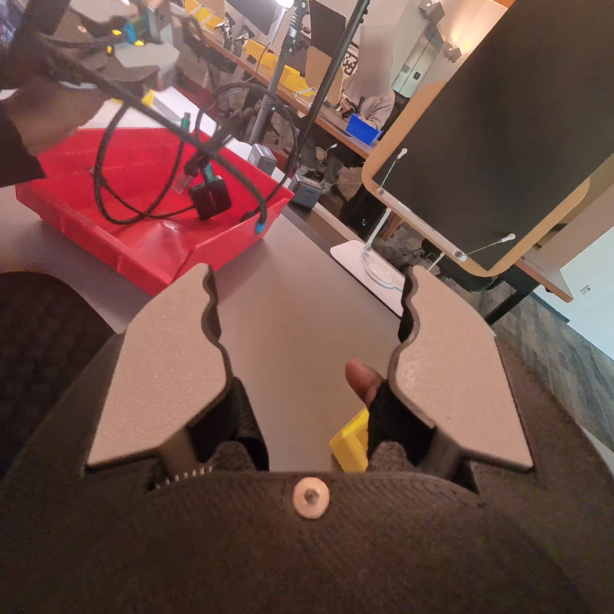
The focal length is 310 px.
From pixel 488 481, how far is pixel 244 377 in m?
0.326

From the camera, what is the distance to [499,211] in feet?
1.731

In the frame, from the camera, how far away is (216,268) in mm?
436

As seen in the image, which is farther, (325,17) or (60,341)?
(325,17)

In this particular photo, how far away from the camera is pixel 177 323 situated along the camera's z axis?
93mm

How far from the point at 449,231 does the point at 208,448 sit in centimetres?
59.7

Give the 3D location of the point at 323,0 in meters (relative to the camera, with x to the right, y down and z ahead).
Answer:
(0.248, -4.428, 4.118)

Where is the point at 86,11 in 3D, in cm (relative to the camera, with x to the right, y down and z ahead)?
(-20.3, -27.4, 26.8)

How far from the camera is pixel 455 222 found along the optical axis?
0.559 m

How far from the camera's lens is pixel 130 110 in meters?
0.670

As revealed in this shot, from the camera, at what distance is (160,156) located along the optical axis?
492 millimetres

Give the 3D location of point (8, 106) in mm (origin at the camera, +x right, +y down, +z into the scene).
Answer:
(-252, -171, 253)

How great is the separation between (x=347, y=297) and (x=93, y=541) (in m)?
0.550

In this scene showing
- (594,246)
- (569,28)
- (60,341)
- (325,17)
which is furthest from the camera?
(594,246)

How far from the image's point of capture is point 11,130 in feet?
0.848

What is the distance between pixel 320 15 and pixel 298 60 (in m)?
1.329

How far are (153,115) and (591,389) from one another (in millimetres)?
3880

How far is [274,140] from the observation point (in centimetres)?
289.5

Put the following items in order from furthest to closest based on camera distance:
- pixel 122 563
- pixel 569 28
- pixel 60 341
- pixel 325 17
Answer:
pixel 325 17
pixel 569 28
pixel 60 341
pixel 122 563

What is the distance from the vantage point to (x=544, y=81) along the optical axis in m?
0.480

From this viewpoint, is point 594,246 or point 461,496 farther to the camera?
point 594,246

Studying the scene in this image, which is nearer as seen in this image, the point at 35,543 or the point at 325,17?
the point at 35,543

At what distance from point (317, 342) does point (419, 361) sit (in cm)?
38.3
